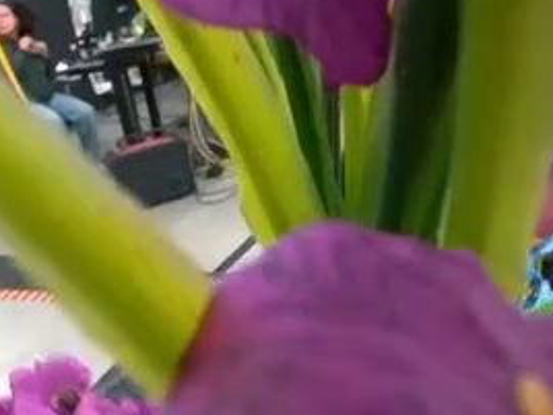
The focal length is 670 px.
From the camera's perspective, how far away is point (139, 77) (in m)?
4.36

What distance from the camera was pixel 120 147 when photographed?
160.09 inches

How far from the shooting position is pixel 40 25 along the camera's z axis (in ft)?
14.89

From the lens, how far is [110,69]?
13.993 ft

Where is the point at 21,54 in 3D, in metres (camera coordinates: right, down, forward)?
(-1.683, -1.001, 4.468)

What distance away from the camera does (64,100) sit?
4392 mm

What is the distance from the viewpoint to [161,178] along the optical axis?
4.06 metres

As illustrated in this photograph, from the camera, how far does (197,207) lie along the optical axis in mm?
3923

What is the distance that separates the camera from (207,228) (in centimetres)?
359.8

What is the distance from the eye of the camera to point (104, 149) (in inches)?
171.77

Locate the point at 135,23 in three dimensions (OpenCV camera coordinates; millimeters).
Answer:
(-886, -1140, 4267)
